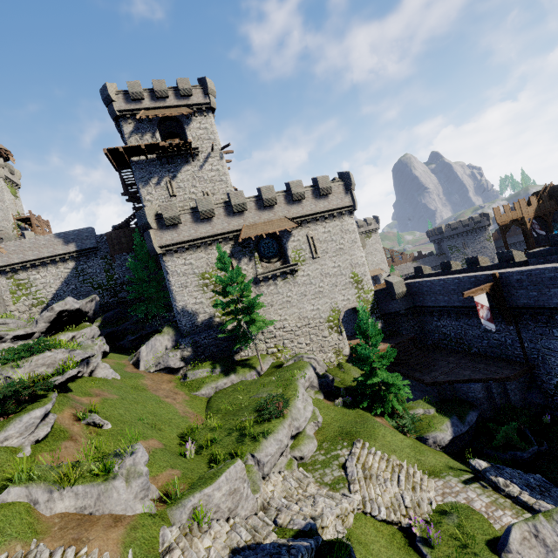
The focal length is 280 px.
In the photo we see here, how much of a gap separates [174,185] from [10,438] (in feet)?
86.4

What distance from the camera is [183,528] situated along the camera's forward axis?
848 cm

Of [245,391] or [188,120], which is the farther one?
[188,120]

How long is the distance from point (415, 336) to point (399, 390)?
31.7 ft

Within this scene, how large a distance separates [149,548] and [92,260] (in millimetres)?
34855

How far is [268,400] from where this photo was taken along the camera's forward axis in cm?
1697

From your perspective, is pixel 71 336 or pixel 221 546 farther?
pixel 71 336

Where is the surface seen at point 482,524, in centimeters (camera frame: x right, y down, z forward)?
(829, 1000, 1137)

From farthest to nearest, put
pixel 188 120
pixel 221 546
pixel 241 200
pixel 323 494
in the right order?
pixel 188 120 → pixel 241 200 → pixel 323 494 → pixel 221 546

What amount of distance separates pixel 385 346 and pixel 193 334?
17631mm

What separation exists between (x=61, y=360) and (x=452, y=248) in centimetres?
7708

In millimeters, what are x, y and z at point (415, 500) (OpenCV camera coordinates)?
(6266, 10190, 12812)

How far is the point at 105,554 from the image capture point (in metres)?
6.95

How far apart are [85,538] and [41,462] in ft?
11.2

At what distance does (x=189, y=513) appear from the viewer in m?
8.98

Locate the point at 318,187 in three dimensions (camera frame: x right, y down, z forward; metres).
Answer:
(3.98, -9.23, 28.00)

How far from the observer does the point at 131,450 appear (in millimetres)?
9539

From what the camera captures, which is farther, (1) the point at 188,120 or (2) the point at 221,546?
(1) the point at 188,120

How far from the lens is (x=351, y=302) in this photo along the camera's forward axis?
28.7 metres

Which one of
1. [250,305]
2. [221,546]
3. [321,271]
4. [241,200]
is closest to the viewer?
[221,546]

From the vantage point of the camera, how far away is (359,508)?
11.7 meters

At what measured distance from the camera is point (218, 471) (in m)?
10.7

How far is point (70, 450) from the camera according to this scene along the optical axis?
33.4 feet
